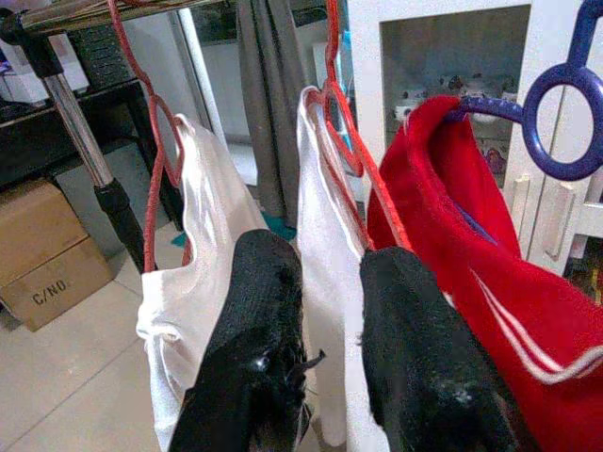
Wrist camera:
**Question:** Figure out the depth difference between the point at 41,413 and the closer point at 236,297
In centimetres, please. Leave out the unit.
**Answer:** 96.7

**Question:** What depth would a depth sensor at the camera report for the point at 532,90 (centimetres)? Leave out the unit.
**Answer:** 16.3

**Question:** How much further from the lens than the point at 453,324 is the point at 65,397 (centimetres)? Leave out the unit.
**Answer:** 99.5

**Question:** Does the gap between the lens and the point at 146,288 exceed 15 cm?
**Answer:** Yes

